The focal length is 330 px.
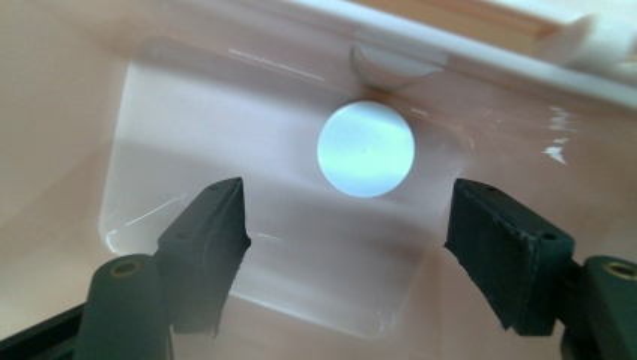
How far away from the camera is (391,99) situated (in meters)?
0.18

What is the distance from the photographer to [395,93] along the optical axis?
18.1cm

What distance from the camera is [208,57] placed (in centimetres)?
18.9

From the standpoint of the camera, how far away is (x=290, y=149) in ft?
0.64

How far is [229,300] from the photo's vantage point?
0.688 ft

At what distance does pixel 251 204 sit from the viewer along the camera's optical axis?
20.3 cm

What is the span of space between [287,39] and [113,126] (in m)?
0.12

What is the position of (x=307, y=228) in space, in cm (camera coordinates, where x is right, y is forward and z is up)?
(-0.7, 20.2, -3.0)

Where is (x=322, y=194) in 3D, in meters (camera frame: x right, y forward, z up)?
(0.003, 0.197, -0.009)

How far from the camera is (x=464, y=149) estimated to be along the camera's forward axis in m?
0.19

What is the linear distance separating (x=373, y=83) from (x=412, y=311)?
14.4 cm

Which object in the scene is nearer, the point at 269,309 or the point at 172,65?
the point at 172,65

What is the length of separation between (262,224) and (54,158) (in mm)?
116

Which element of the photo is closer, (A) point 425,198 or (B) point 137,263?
(B) point 137,263

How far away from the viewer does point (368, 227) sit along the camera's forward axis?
199mm

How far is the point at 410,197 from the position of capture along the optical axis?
194 millimetres

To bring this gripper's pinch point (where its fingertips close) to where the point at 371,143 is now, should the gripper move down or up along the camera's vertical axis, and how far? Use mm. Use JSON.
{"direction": "up", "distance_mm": 21}

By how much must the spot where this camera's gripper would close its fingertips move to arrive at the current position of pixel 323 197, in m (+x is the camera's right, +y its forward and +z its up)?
(-0.005, 0.085, -0.004)

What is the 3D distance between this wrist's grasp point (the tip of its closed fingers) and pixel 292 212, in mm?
93

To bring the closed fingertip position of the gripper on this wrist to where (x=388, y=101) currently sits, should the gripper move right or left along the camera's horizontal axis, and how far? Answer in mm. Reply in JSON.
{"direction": "right", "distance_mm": 31}

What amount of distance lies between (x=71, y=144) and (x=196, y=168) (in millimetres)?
66

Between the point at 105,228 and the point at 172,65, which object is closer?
the point at 172,65

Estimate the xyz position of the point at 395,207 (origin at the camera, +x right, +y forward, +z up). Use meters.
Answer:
(0.047, 0.195, -0.017)

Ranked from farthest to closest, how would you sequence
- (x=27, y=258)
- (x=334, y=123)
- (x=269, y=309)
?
(x=269, y=309) → (x=27, y=258) → (x=334, y=123)

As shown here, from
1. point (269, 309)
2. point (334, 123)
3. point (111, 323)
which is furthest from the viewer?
point (269, 309)

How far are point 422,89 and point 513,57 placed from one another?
111mm

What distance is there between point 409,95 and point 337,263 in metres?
0.11
